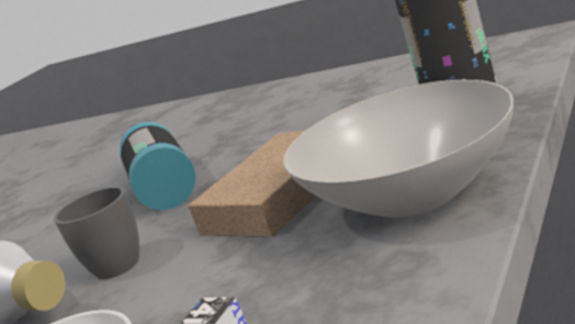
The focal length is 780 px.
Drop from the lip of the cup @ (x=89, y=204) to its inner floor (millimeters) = 47
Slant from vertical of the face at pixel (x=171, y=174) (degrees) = 0
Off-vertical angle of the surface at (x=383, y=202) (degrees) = 41
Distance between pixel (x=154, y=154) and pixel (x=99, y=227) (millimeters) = 104
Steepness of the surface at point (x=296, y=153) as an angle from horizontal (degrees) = 69
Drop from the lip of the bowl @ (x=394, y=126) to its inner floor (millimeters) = 42
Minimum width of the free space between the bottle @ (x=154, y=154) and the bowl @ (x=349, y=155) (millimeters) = 120
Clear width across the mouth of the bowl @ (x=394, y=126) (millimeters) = 140
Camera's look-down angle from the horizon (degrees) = 20
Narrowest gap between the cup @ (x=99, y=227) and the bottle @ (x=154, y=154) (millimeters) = 46
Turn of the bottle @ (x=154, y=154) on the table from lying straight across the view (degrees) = 72
